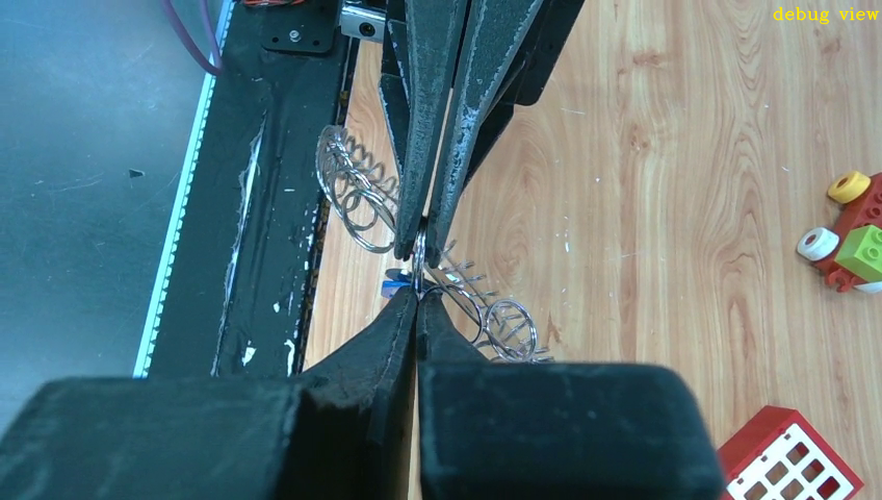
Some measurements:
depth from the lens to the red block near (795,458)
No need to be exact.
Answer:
~32 cm.
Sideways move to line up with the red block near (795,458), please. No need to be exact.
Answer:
Right: 27 cm.
